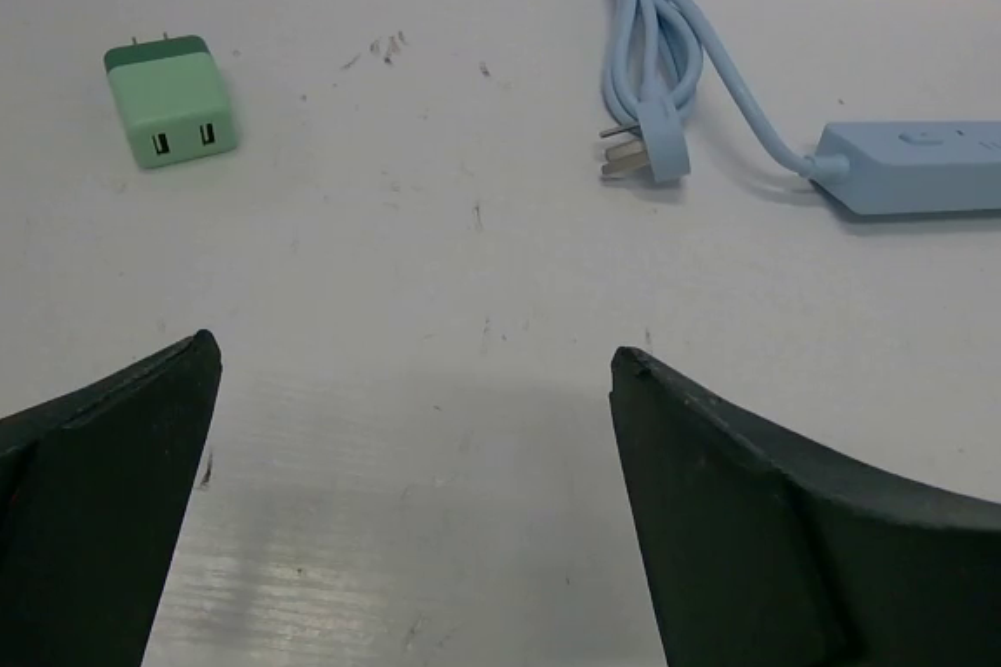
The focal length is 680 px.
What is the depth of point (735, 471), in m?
0.09
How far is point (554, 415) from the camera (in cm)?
24.3
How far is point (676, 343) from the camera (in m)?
0.27
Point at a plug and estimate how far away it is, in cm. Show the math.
Position in the image: (167, 80)
Edge pixels: (155, 41), (188, 159)
Size in pixels = sqrt((188 - 155)^2 + (159 - 41)^2) = 123 px
Physical size ≈ 5.0 cm
Distance = focal length * physical size / size in pixels = 680 * 5.0 / 123 = 27.6 cm
